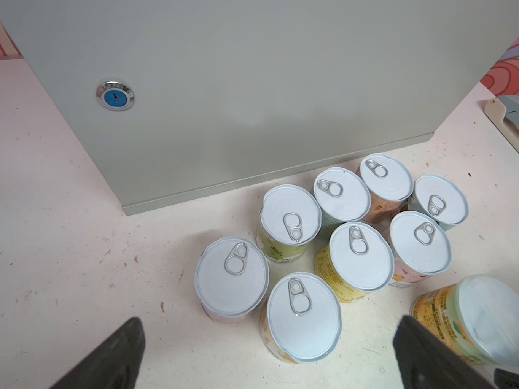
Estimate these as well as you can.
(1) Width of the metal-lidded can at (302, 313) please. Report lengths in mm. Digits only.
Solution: 78
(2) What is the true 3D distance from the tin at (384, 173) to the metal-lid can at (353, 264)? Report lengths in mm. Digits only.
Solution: 137
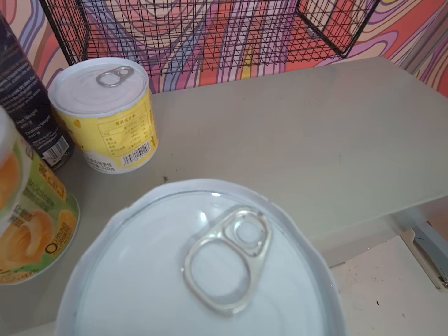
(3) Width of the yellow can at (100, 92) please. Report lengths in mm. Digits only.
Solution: 69
